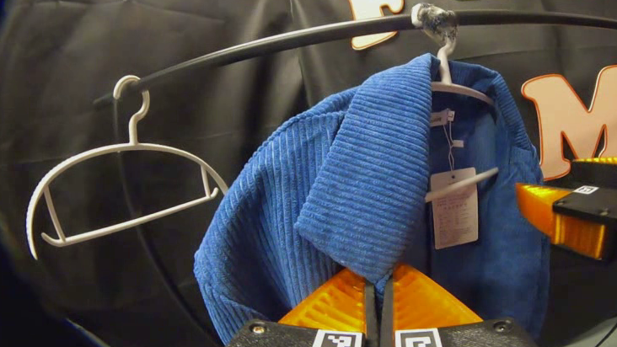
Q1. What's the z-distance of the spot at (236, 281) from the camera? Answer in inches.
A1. Close to 4.9 in.

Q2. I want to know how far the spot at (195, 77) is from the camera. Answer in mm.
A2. Approximately 600 mm.

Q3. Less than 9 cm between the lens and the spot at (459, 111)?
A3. No

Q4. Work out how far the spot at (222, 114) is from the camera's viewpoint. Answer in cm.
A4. Close to 66.2 cm.

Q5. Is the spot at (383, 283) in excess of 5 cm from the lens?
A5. Yes

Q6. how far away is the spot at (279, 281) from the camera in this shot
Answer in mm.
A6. That's 136 mm.

